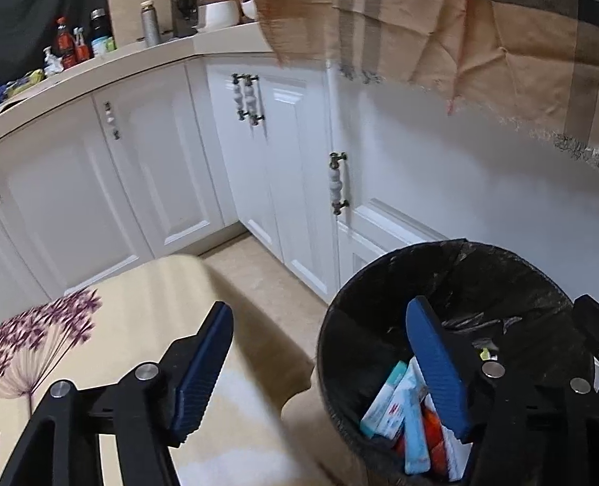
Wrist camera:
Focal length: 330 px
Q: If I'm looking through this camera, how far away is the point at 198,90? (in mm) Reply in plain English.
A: Approximately 883 mm.
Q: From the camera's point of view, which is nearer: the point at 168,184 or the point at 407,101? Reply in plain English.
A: Pretty sure it's the point at 407,101.
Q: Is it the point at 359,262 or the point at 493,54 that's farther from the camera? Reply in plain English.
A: The point at 359,262 is further away.
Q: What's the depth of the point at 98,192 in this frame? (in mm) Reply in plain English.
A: I'd estimate 856 mm.
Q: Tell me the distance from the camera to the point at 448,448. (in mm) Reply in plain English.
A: I'd estimate 233 mm.
